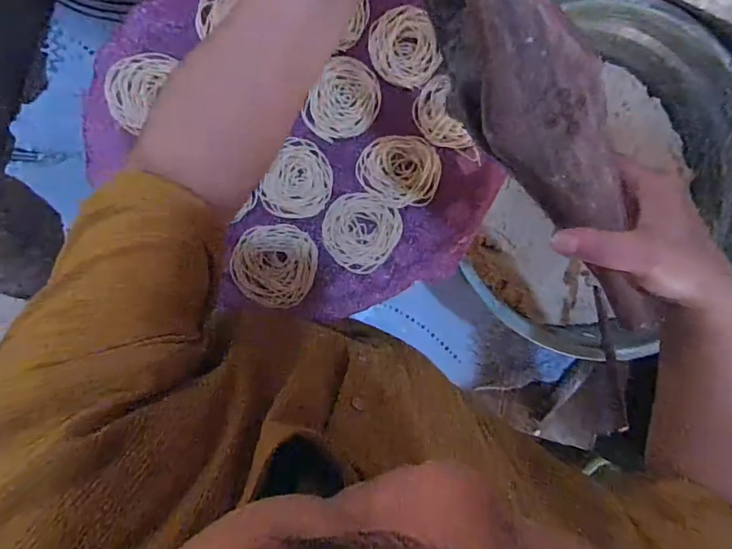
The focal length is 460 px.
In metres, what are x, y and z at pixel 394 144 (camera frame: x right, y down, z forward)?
(0.027, -0.123, 0.433)

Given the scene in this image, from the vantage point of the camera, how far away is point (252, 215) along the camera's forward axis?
42.1cm

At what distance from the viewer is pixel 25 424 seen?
190mm

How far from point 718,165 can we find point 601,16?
0.802 ft

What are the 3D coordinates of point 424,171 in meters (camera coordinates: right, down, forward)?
(0.055, -0.098, 0.434)

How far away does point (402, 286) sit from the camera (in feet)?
1.429

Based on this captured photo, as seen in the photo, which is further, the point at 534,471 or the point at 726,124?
the point at 726,124

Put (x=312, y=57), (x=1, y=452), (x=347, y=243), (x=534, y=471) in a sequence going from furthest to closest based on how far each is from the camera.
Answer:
(x=347, y=243) > (x=534, y=471) > (x=312, y=57) > (x=1, y=452)

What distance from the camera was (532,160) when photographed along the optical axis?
10.12 inches

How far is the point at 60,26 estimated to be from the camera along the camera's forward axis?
58.7 centimetres

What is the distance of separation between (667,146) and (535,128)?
47.8 centimetres

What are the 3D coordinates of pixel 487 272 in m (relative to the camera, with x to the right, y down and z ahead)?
(0.151, -0.002, 0.567)

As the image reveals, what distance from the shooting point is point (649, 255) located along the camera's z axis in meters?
0.279

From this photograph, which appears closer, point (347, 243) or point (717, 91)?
point (347, 243)

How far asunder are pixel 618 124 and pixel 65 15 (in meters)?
0.724

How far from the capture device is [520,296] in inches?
23.10

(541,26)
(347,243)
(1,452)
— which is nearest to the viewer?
(1,452)

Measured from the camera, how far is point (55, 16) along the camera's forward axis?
582 millimetres

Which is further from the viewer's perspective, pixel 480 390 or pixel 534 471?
pixel 480 390

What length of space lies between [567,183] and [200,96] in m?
0.220

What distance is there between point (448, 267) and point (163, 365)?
27.6cm

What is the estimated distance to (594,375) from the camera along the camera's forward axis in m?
0.664

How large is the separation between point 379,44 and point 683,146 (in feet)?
1.477
